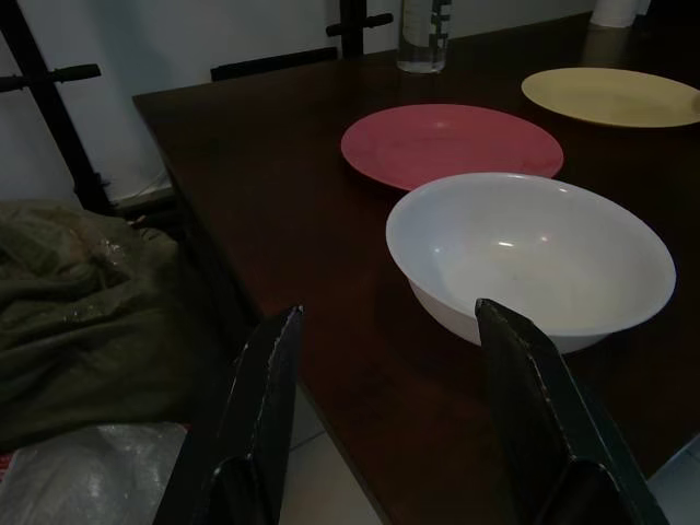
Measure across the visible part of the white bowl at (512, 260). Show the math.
Physical size ≈ 14.9 cm
Edge pixels: (388, 248), (674, 277)
Apparent size = √((674 − 388)² + (277 − 248)²) = 287 px
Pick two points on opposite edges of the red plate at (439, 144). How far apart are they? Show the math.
Physical size ≈ 20.8 cm
Edge pixels: (343, 153), (551, 135)
Apparent size = √((551 − 343)² + (153 − 135)²) = 209 px
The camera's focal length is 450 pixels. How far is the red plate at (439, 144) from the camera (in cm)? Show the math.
Distance from the camera = focal length × physical size ÷ apparent size = 450 × 20.8 ÷ 209 = 44.8 cm
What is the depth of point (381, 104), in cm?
56.2
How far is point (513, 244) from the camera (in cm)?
30.2
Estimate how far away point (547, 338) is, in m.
0.086
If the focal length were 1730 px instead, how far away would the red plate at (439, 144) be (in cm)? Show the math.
Distance from the camera = focal length × physical size ÷ apparent size = 1730 × 20.8 ÷ 209 = 172.2 cm
